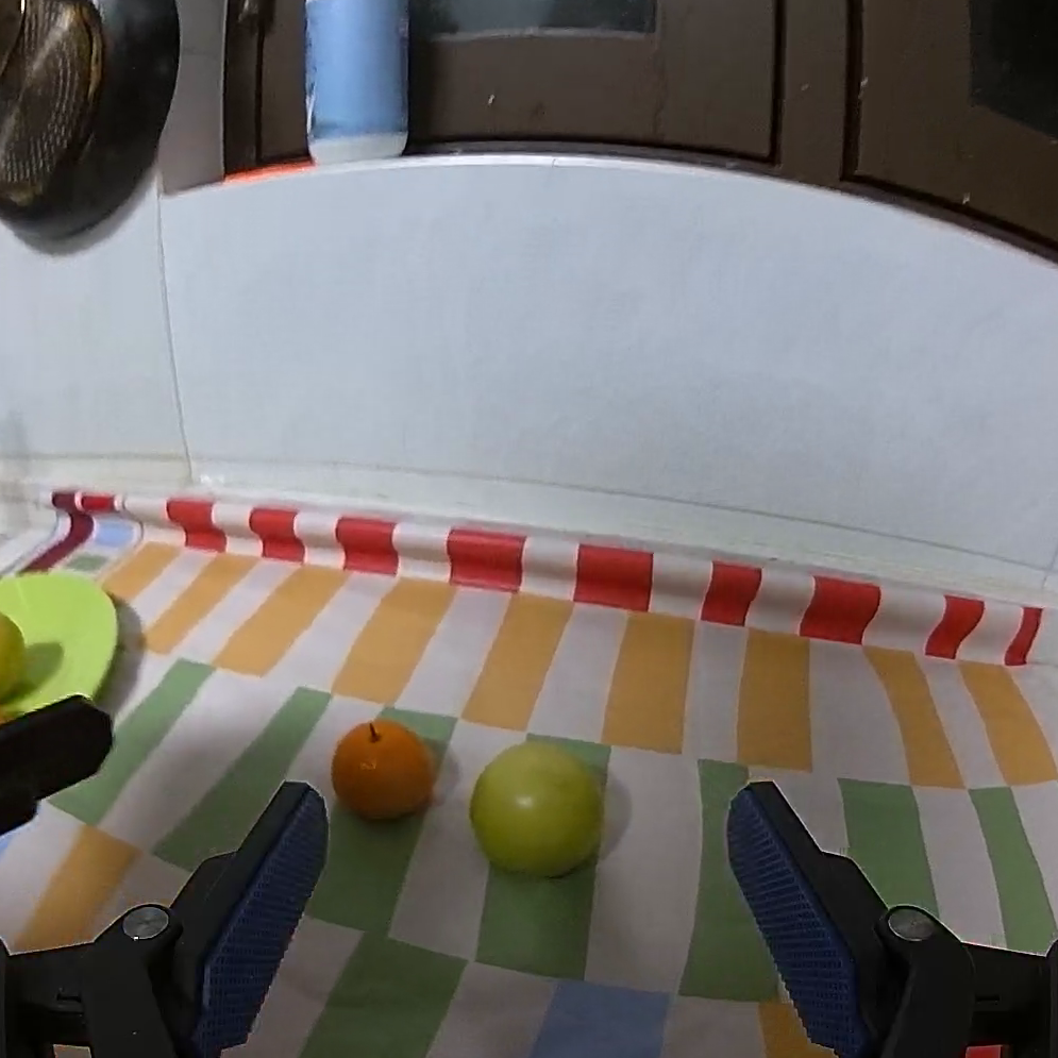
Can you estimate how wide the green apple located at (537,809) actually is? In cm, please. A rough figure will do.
5cm.

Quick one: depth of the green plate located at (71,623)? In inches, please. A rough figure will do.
13in.

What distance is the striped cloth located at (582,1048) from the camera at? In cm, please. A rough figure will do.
17cm.

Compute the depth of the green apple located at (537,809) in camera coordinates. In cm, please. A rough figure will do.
22cm.

